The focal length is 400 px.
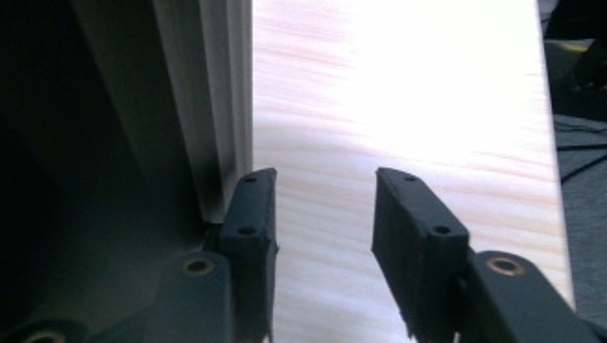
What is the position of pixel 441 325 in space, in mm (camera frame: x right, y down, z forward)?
(27, 30, 79)

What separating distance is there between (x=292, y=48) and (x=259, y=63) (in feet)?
0.077

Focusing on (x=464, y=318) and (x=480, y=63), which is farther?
(x=480, y=63)

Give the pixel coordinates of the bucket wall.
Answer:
(87,94)

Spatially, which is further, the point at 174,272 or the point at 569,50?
the point at 569,50

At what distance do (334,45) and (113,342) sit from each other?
212 mm

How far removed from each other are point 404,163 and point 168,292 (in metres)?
0.147

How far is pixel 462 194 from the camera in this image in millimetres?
180

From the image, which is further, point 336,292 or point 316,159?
point 316,159

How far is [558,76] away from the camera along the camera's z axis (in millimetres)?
1186

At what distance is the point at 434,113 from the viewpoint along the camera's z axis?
8.24 inches

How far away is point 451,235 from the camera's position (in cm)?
7.4

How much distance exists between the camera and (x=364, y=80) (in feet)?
0.729

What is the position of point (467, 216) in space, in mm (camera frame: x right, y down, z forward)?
(70, 19, 173)

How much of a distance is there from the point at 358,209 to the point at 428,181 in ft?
0.120

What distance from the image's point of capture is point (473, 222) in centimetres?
17.2

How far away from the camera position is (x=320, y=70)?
8.88 inches

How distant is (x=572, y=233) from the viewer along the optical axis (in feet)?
2.956
